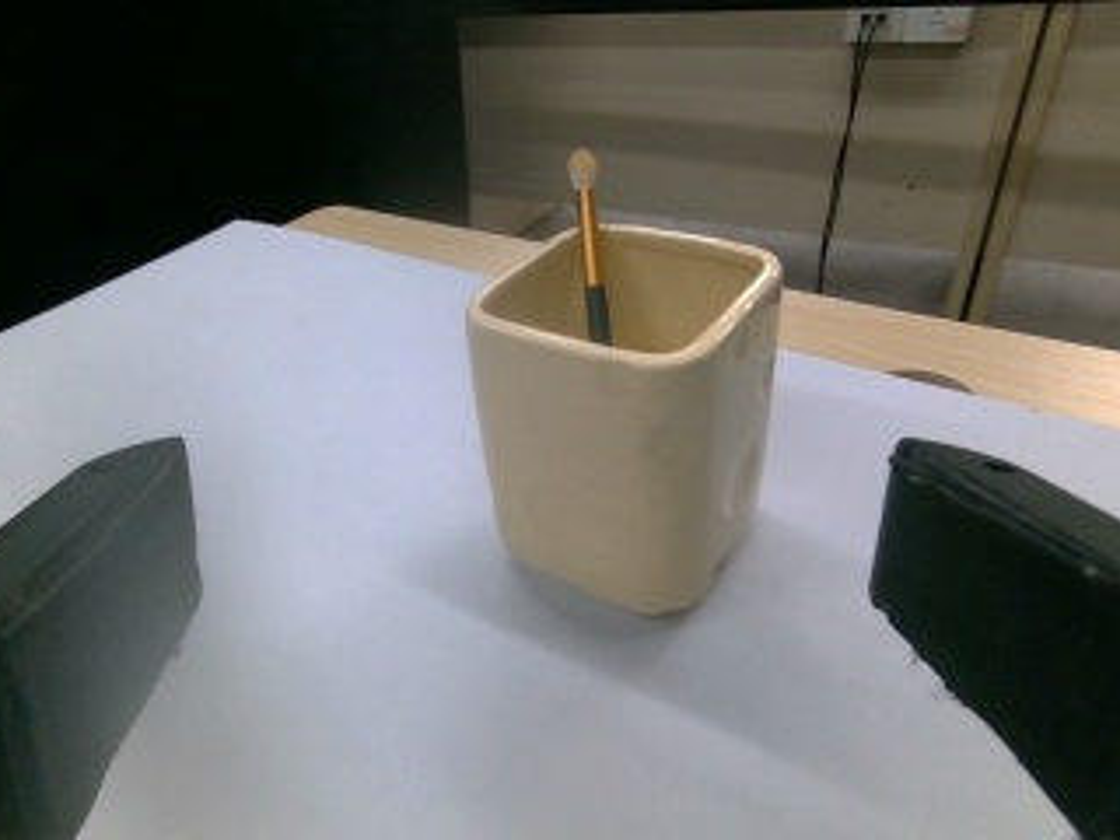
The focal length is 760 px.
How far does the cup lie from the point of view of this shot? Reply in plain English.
Its depth is about 0.221 m.
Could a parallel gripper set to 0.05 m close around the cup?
no
